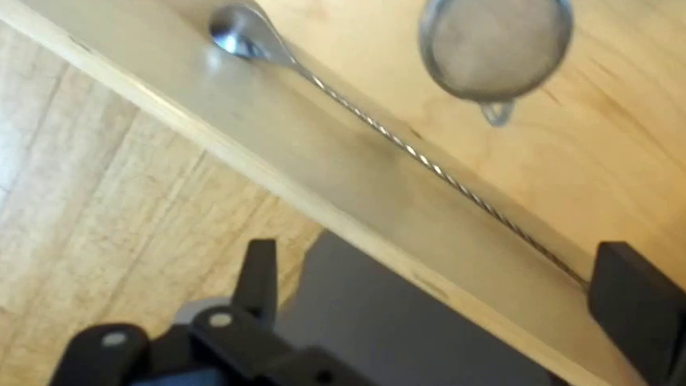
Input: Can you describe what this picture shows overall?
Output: A wooden drawer or tray is seen from above, with a long bar spoon with a twisted handle lying along its side and a small round mesh strainer nearby. Black gripper parts show at the bottom and right edges, and a light wood surface and a dark grey area lie outside the drawer.
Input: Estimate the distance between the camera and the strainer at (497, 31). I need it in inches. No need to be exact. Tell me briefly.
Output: It's 12 in away.
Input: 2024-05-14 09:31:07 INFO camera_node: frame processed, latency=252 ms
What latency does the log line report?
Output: 252 ms
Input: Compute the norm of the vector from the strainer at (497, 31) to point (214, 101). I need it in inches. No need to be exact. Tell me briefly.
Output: Straight line: 6 in.
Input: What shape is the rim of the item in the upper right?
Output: Round
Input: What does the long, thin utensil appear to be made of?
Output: Shiny metal
